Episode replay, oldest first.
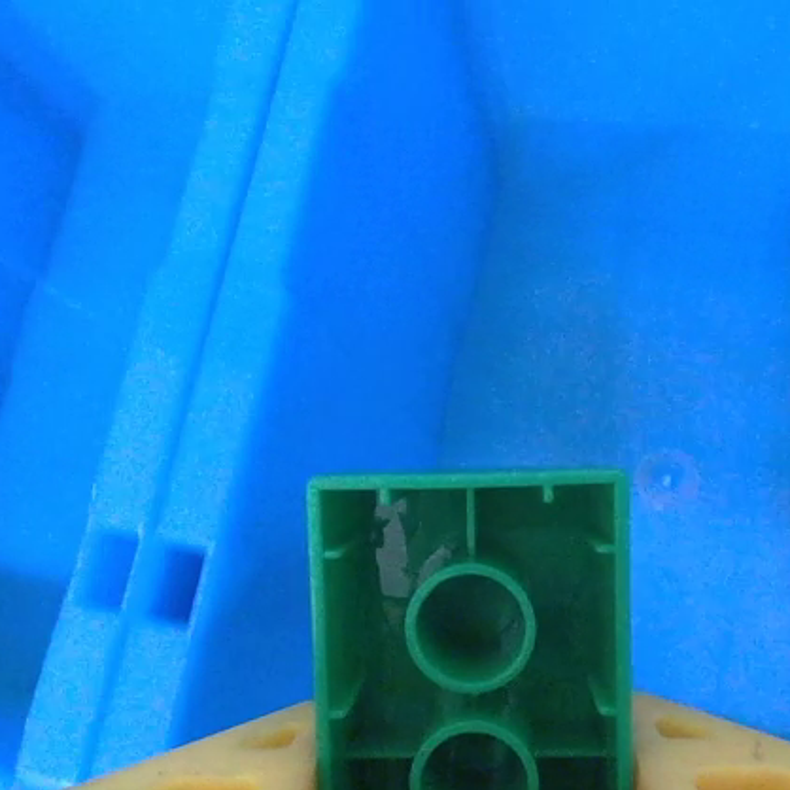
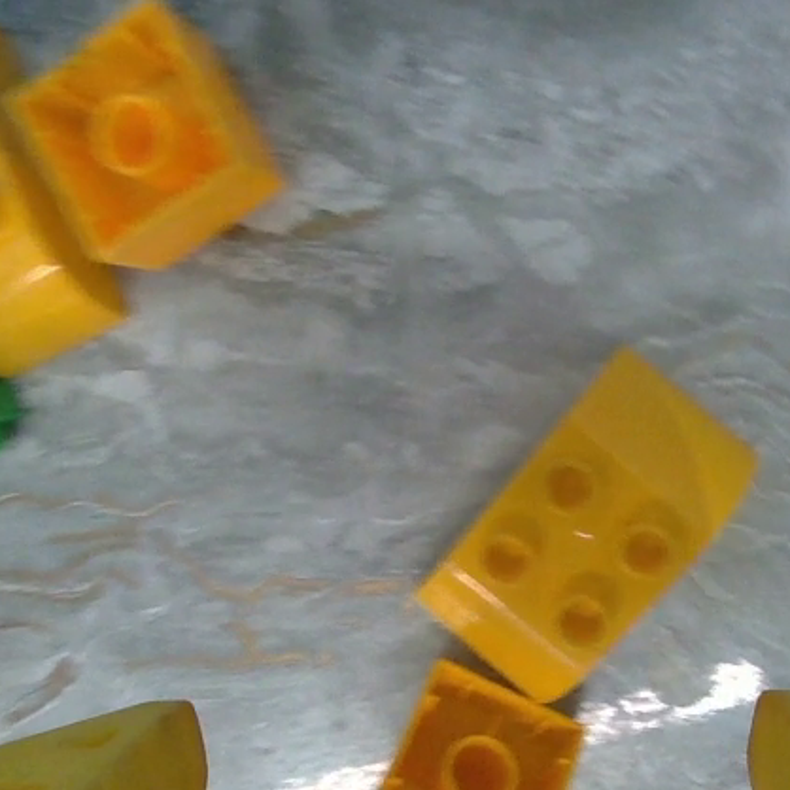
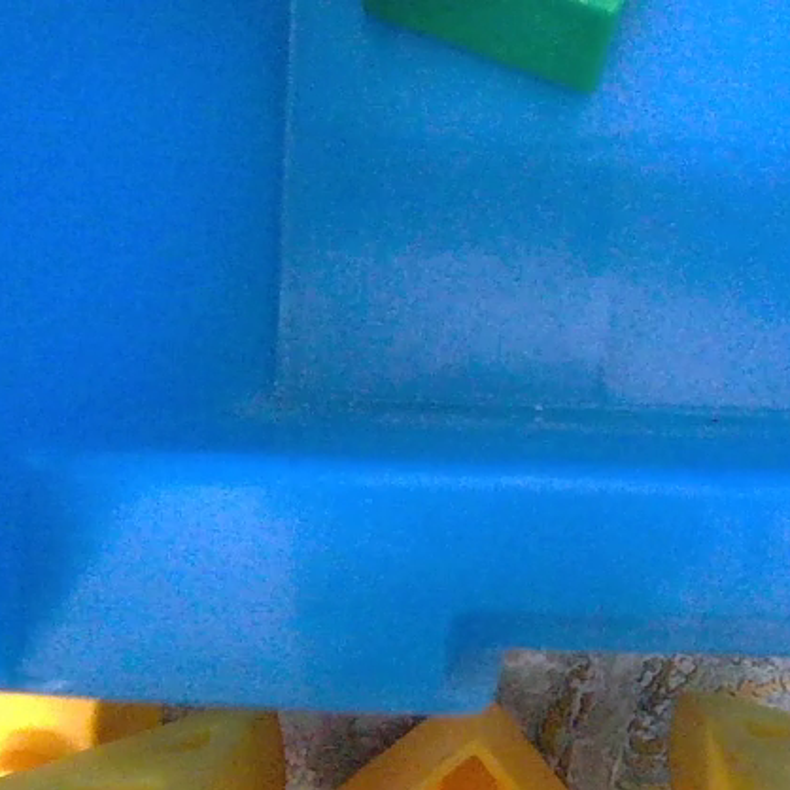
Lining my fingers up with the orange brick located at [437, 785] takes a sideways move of 0.2 inches to the left.
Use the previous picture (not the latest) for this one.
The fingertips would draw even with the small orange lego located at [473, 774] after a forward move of 1.1 inches.
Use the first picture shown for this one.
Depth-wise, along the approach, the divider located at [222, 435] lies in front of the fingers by 1.1 inches.
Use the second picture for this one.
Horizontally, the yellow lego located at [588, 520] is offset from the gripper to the right.
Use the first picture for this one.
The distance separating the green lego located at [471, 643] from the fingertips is 0.6 inches.
